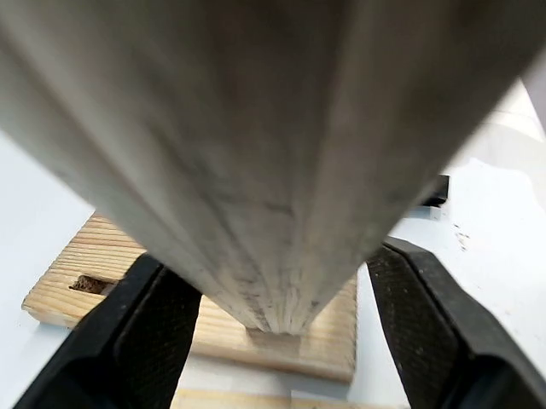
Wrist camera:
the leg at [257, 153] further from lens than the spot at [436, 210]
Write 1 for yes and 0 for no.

0

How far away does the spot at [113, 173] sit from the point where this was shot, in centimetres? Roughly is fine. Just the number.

4

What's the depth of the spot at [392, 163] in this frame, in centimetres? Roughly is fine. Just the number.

4

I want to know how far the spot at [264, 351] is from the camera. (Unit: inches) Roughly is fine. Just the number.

6

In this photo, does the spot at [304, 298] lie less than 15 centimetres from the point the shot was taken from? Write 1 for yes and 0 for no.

1

